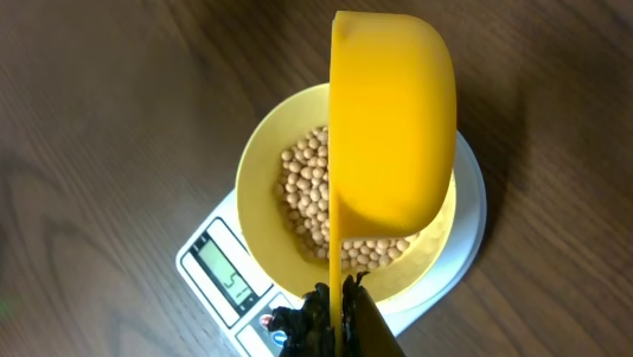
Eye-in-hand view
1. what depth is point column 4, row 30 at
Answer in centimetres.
40.3 cm.
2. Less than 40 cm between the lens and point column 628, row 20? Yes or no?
Yes.
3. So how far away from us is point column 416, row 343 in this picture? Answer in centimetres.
26.1 cm.
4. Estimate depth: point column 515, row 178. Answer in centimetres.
24.9 cm.
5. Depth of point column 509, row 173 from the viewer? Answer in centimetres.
25.1 cm.
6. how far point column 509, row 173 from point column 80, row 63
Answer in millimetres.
386 mm.
